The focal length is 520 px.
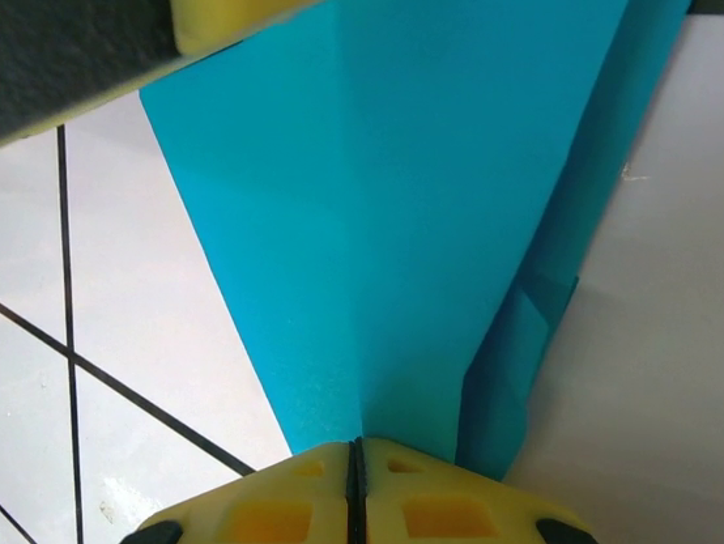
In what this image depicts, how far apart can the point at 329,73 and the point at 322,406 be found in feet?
0.194

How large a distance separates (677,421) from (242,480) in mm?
60

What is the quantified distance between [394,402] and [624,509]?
0.123 feet

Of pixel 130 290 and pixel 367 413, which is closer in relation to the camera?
pixel 367 413

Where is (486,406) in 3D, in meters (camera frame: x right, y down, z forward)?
(0.020, 0.021, 0.082)

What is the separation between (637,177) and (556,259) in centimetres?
1.4

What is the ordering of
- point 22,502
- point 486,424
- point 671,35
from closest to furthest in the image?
1. point 671,35
2. point 486,424
3. point 22,502

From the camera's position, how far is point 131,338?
0.133 metres

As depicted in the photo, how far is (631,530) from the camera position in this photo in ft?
0.243

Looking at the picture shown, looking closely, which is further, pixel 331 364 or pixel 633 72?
pixel 331 364

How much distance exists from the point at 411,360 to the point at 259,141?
0.154 ft

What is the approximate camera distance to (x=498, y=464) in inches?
3.26

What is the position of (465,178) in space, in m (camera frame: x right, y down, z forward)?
(0.015, -0.013, 0.075)

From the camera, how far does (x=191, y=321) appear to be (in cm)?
11.8

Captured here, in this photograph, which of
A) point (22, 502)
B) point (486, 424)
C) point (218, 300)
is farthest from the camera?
point (22, 502)

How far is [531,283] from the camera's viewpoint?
7.4 centimetres

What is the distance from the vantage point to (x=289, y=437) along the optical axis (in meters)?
0.106

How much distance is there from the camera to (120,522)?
0.156m

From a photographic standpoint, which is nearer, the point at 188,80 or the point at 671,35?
the point at 671,35

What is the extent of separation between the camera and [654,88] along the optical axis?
0.062 metres

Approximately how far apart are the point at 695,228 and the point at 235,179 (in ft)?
0.244

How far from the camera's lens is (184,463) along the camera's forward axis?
0.430ft

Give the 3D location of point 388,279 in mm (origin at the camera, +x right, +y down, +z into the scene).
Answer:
(4, 1, 85)
